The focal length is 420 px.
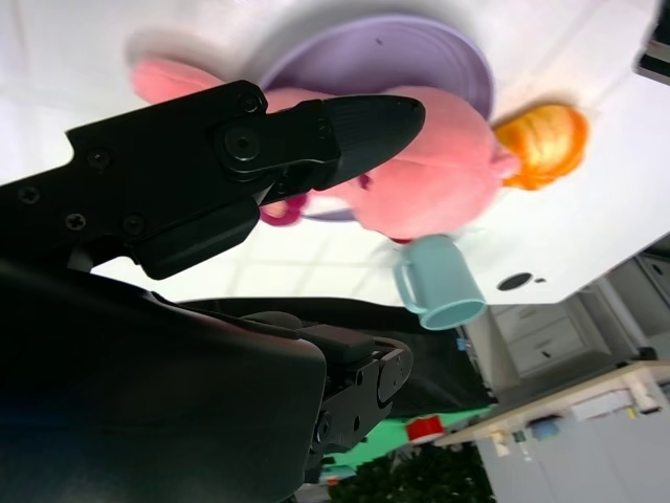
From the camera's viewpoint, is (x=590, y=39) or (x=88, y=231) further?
(x=590, y=39)

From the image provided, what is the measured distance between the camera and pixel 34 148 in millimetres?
287

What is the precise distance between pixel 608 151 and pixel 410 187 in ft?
1.024

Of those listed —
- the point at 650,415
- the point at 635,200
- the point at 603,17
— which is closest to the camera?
the point at 603,17

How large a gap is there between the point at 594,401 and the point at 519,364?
1.246ft

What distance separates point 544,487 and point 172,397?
2.872 meters

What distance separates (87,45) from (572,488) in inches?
109.15

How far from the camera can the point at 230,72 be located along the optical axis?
10.80 inches

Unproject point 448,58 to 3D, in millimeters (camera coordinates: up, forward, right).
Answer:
(135, 282, 76)

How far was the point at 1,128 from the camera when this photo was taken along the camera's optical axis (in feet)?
0.885

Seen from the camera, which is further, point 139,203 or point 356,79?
point 356,79

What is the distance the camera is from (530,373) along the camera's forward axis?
207.2 cm

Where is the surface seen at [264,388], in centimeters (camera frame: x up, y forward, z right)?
(-2.4, 7.5, -1.3)

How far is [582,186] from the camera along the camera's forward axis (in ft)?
1.555

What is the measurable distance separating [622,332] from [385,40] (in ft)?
7.006

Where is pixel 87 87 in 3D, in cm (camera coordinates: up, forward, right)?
(10.7, 26.0, -16.0)

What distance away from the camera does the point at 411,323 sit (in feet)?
3.455

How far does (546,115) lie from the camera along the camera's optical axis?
1.114 ft

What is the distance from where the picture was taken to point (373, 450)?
1.248 m

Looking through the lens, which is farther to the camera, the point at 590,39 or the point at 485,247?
the point at 485,247

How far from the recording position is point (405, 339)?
1027mm

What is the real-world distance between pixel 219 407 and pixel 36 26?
10.40 inches

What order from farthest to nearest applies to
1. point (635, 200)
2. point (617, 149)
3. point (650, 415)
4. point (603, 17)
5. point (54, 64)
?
point (650, 415)
point (635, 200)
point (617, 149)
point (603, 17)
point (54, 64)
